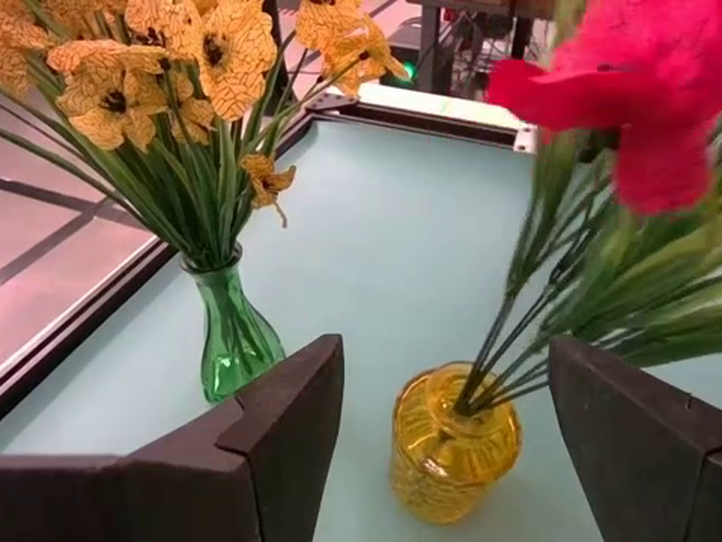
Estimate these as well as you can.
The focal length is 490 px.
In the horizontal range covered by the yellow vase at (453,441) and the green vase at (232,328), is the yellow vase at (453,441) at the right or left end? right
In a mirrored copy of this image, which would be further right, the yellow vase at (453,441) or the green vase at (232,328)? the green vase
